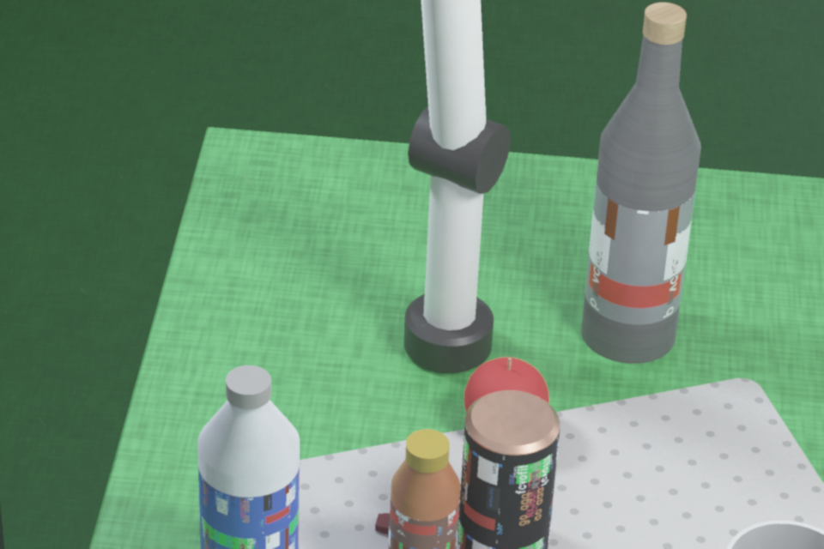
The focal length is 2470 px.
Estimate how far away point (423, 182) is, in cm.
213.0
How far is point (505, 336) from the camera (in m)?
1.97
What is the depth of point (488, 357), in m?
1.95
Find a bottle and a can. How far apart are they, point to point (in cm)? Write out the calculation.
Bottle: pixel (425, 495), depth ≈ 168.3 cm
Can: pixel (508, 472), depth ≈ 169.4 cm
Difference across the image ≈ 5.9 cm
Depth difference = 169.4 - 168.3 = 1.1 cm
Straight-line distance = sqrt(difference across the image^2 + depth difference^2) = sqrt(5.9^2 + 1.1^2) = 6.0 cm
